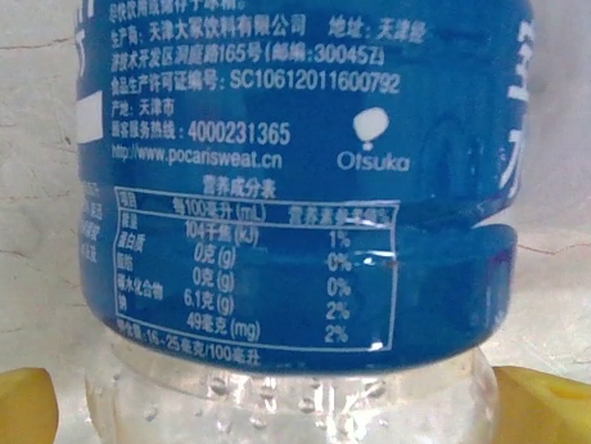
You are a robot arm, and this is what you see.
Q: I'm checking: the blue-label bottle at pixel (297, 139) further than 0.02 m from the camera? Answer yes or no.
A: yes
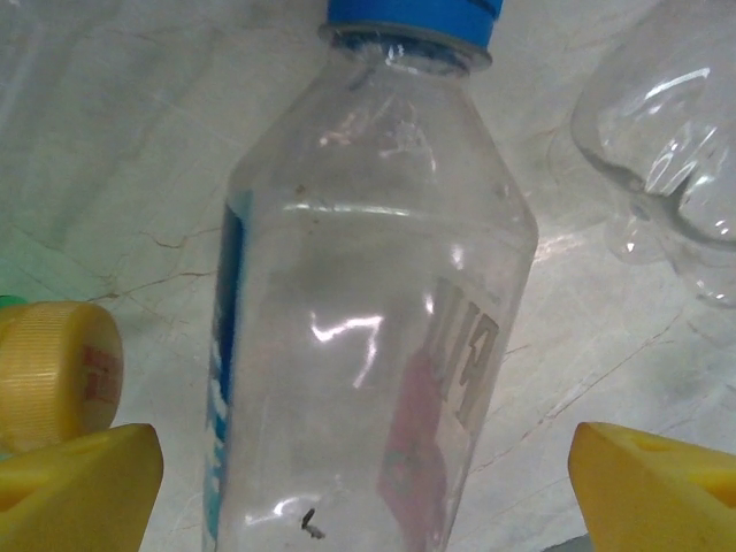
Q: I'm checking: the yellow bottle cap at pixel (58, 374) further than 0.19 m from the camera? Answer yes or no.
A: no
